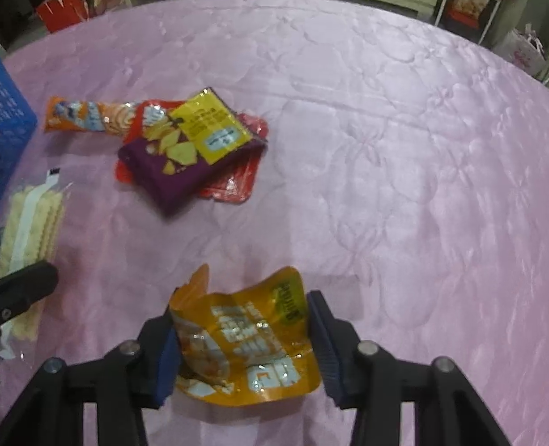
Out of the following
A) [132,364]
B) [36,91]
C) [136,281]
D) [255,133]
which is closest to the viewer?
[132,364]

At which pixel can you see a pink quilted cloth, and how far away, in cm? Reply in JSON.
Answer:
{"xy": [403, 144], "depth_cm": 16.2}

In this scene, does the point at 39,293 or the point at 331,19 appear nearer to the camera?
the point at 39,293

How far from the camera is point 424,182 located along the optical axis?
15.2 centimetres

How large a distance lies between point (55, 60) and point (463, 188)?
1.497 feet

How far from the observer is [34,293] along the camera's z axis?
0.250 ft

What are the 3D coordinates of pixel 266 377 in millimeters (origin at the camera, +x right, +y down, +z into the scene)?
(-2, 57, 91)

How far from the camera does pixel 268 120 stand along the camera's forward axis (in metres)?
0.17

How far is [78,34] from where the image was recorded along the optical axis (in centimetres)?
24.3

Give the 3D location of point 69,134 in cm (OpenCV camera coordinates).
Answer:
(-16.6, -7.4, 17.0)

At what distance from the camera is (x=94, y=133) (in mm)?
168

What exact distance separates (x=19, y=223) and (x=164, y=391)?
0.11 meters

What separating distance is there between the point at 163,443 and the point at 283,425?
0.06m

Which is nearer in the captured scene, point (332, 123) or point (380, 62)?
point (332, 123)

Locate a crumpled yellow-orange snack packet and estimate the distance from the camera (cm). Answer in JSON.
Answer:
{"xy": [247, 350], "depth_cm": 8.7}

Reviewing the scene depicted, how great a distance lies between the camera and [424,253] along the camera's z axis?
136 mm

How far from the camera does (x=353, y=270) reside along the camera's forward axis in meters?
0.13

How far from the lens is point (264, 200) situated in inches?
5.78

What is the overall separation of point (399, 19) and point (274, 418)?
379 millimetres
